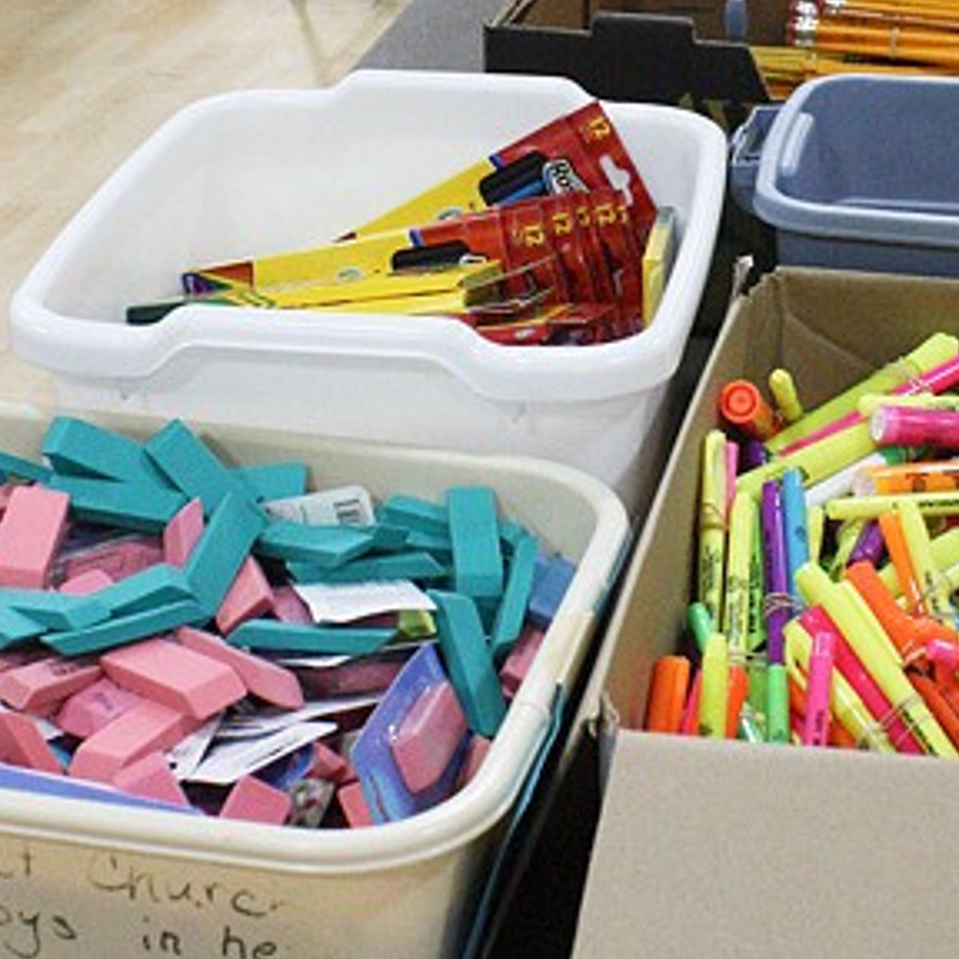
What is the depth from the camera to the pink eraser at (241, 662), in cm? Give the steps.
Opposite edges: (172, 635), (304, 701)
Physical size parallel to the image plane: about 6.3 cm
Size in the image = sqrt((304 - 172)^2 + (701 - 635)^2) = 148 px
Focal length: about 2520 px
Depth = focal length * physical size / size in the image = 2520 * 6.3 / 148 = 107.3 cm
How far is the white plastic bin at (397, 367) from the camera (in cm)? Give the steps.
Opposite edges: (62, 228), (687, 345)
Physical size parallel to the image plane: about 34.7 cm
Size in the image = sqrt((687 - 62)^2 + (345 - 228)^2) = 636 px
Depth = focal length * physical size / size in the image = 2520 * 34.7 / 636 = 137.5 cm
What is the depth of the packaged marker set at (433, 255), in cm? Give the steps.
Opposite edges: (175, 305), (612, 116)
Physical size parallel to the image plane: about 27.6 cm
Size in the image = sqrt((612 - 175)^2 + (305 - 116)^2) = 476 px
Depth = focal length * physical size / size in the image = 2520 * 27.6 / 476 = 146.1 cm
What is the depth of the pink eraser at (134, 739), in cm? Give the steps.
Opposite edges: (161, 704), (94, 781)
Physical size parallel to the image plane: about 4.2 cm
Size in the image = sqrt((161 - 94)^2 + (781 - 704)^2) = 102 px
Depth = focal length * physical size / size in the image = 2520 * 4.2 / 102 = 103.8 cm
